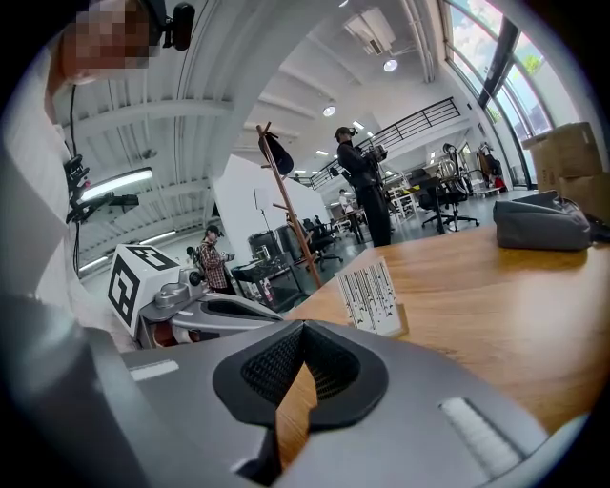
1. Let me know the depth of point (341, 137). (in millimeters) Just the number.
1432
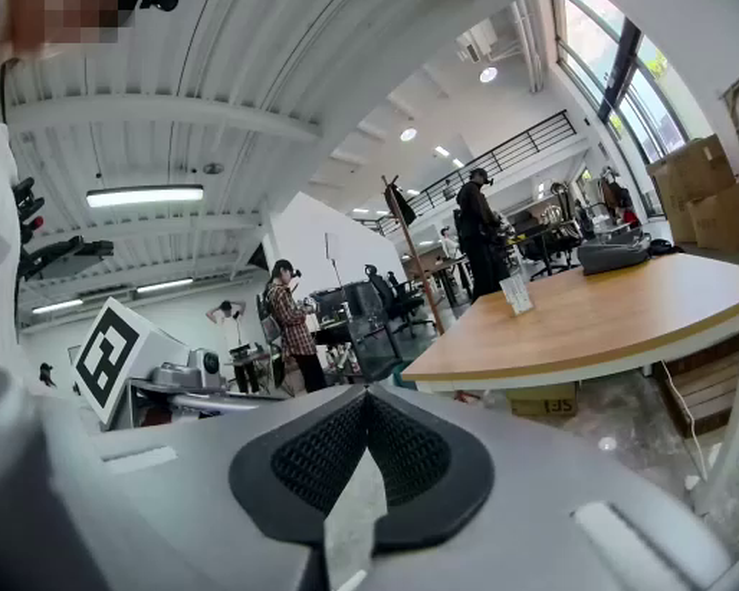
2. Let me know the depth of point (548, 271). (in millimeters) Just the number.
1839
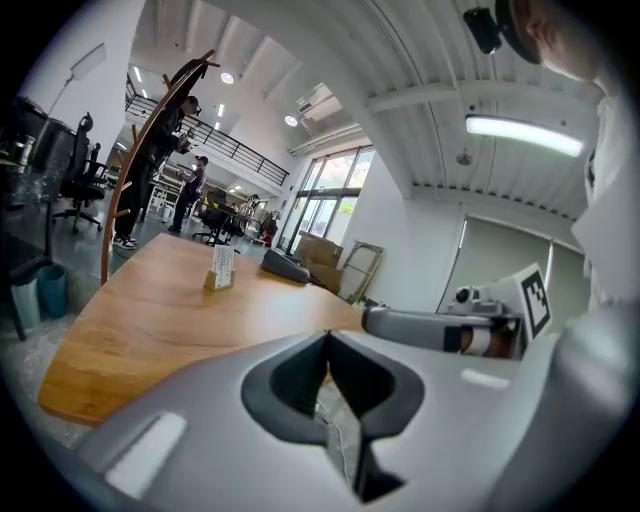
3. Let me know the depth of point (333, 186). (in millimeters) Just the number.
4706
